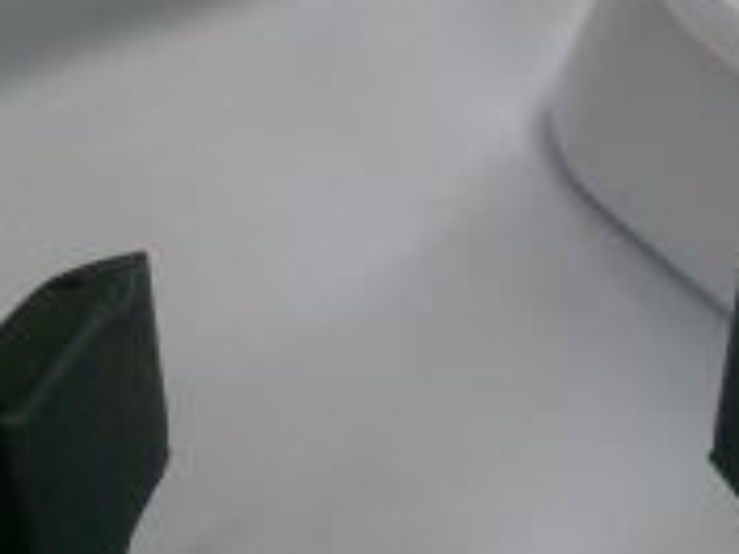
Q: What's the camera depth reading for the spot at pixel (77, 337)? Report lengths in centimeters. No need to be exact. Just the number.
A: 9
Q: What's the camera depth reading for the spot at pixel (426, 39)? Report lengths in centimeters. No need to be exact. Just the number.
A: 21
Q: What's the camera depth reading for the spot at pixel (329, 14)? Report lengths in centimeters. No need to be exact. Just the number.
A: 21
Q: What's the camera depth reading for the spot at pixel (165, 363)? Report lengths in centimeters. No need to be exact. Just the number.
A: 16
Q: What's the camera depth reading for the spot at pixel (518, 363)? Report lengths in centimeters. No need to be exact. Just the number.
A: 18
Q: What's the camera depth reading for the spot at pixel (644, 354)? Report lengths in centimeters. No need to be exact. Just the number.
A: 18
